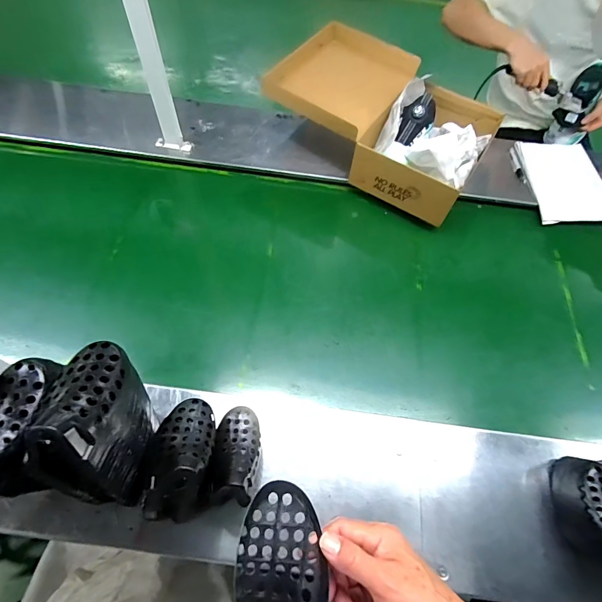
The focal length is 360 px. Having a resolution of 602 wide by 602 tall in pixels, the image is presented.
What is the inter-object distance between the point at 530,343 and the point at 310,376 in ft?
1.548

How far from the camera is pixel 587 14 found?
3.171 ft

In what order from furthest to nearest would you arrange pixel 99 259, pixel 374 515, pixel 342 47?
pixel 342 47, pixel 99 259, pixel 374 515

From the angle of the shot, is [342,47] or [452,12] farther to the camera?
[452,12]

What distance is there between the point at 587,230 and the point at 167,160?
1062 mm

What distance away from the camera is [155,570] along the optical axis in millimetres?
772

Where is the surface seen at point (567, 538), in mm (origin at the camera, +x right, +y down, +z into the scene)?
(405, 361, 547)

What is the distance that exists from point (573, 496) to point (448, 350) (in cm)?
29.6

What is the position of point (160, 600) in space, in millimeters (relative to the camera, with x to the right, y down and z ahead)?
(-298, 635, 764)

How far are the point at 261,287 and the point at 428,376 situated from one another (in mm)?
382

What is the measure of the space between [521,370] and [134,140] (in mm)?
1049

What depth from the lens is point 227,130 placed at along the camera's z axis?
94.6 cm

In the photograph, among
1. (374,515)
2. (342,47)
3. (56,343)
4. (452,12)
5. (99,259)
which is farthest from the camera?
(452,12)

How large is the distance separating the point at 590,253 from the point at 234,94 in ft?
6.830

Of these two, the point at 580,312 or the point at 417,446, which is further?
the point at 580,312

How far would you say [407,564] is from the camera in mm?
301

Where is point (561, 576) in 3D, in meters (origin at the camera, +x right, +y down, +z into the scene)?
(0.385, 0.407, 0.533)

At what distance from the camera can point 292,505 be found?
36.3cm

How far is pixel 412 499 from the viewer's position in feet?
1.868

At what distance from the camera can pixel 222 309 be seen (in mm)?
740

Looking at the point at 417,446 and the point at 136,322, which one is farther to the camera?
the point at 136,322

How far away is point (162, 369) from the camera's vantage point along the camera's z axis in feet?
2.226

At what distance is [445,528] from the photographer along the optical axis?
553mm
